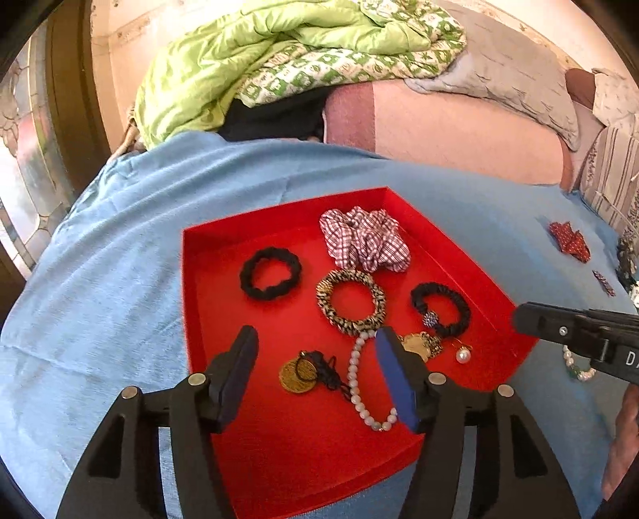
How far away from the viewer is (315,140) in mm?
514

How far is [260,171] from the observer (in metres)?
0.365

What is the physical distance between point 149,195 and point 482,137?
68.7 cm

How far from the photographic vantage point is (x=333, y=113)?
459mm

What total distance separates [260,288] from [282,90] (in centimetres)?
44.2

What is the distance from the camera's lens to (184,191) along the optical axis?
31.0 centimetres

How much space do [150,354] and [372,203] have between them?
27.5 cm

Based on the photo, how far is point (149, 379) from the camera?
137mm

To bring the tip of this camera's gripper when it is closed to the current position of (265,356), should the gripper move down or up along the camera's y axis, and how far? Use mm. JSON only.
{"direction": "down", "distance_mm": 28}

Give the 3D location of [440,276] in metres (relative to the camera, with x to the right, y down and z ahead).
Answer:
(0.120, 0.009, 0.219)

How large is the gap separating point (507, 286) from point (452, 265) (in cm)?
8.0

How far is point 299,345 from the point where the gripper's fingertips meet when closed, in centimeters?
4.5

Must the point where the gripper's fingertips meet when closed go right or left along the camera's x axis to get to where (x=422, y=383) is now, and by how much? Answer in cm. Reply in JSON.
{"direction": "right", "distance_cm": 3.7}

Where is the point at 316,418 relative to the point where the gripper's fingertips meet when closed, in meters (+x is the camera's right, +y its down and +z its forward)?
(0.000, 0.059, 0.000)

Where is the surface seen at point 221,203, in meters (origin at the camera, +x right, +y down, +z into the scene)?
(-0.124, -0.082, 0.292)

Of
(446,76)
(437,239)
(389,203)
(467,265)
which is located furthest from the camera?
(446,76)

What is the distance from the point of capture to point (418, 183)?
368mm

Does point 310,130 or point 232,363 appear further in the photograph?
point 310,130

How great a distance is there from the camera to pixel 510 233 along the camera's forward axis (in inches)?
10.97

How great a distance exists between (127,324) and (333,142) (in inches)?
20.09

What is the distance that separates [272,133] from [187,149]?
0.187 m

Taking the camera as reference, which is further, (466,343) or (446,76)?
(446,76)

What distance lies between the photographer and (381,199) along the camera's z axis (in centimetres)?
28.3

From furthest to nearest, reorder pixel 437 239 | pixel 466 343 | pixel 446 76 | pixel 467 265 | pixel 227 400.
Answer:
pixel 446 76
pixel 437 239
pixel 467 265
pixel 466 343
pixel 227 400

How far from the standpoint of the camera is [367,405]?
0.450ft

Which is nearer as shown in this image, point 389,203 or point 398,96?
point 389,203

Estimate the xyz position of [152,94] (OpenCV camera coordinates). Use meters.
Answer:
(-0.392, -0.411, 0.372)
